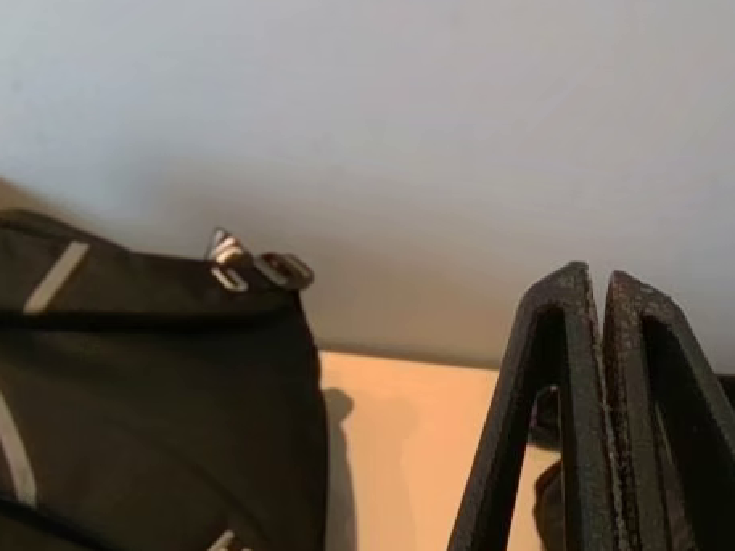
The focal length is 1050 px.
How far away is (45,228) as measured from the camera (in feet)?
2.156

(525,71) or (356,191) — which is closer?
(525,71)

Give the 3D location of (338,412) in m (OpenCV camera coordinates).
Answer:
(-0.020, 0.104, 0.799)

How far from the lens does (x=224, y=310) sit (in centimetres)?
65.0

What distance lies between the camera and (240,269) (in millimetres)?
690

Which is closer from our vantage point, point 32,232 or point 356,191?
point 32,232

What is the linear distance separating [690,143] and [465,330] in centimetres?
24.0

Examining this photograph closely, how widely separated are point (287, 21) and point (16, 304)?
234 mm

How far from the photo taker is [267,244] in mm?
793

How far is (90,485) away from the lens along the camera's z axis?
19.86 inches

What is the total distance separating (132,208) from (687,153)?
40.2 centimetres

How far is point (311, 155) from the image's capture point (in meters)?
0.724

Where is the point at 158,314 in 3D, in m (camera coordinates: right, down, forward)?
(-0.116, 0.023, 0.616)

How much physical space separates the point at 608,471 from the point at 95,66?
672 millimetres

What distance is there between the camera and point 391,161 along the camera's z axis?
712 mm

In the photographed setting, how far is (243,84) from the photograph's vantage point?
69.9 cm

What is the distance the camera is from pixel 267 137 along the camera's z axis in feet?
2.372

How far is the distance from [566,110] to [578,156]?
36 millimetres

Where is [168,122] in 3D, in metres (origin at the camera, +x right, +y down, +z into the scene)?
(-0.131, -0.102, 0.735)

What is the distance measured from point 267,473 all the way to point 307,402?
8.8 cm
